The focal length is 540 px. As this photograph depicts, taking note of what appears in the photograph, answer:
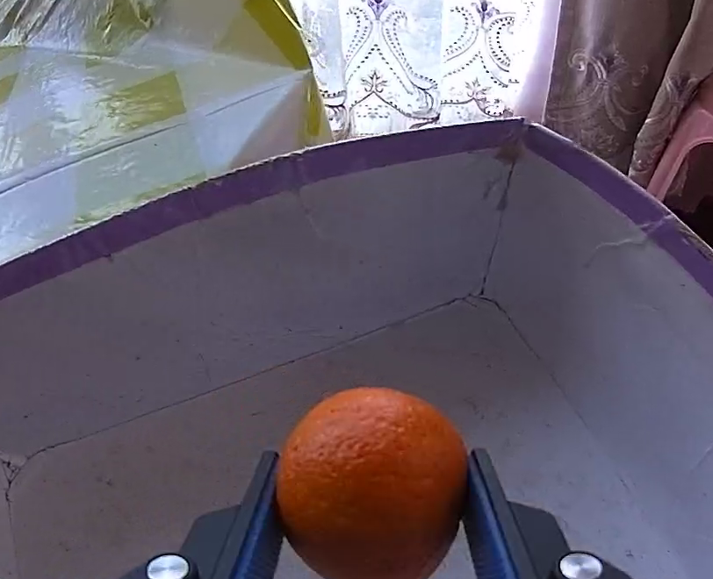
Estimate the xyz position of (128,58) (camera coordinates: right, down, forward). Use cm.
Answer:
(-14.0, -14.5, 29.2)

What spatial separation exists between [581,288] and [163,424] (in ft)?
0.69

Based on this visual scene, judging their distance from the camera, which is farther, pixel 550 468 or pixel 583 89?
pixel 583 89

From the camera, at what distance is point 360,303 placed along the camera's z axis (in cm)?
26.7

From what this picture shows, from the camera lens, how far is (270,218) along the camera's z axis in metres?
0.21

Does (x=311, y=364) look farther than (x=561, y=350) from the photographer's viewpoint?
Yes

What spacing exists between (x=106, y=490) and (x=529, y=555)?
220mm

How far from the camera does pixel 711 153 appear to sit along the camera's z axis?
1.08 m

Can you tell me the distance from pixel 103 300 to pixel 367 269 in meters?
0.12

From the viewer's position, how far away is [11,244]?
188mm

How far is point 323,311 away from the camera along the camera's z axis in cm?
26.0

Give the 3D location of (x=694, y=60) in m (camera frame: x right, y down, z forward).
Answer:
(0.577, -0.412, 0.746)

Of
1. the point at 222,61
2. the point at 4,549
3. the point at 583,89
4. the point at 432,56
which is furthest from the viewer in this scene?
the point at 432,56

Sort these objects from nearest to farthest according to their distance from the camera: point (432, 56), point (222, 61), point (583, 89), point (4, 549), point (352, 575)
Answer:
point (352, 575) → point (4, 549) → point (222, 61) → point (583, 89) → point (432, 56)

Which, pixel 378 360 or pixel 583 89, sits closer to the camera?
pixel 378 360

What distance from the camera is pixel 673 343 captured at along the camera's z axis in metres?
0.18

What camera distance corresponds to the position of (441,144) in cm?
21.5

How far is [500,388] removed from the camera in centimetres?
25.9

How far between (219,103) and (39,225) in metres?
0.10

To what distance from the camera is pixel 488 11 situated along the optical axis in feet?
3.01

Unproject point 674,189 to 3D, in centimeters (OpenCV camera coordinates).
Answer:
(65.9, -22.1, 97.9)

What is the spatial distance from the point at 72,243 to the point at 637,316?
0.22 metres

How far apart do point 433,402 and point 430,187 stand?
0.10 m
